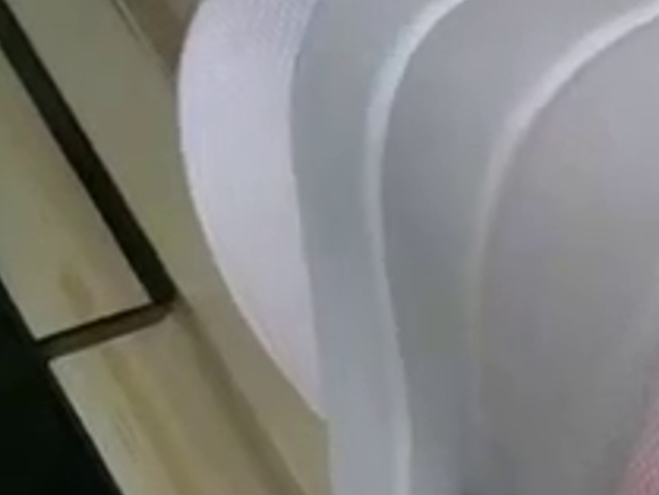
Camera distance of point [64, 61], in cm? Answer in a sentence.
Answer:
From where the picture was taken, point [64, 61] is about 27 cm away.
Which one is more distant from the lens: point [193, 335] or point [452, 449]? Answer in a sentence.
Answer:
Of the two, point [193, 335] and point [452, 449], the farther is point [193, 335].
Point [534, 332] or point [228, 348]: which one is farther away from the camera? Answer in a sentence.
Answer:
Of point [534, 332] and point [228, 348], the one sitting further away is point [228, 348].
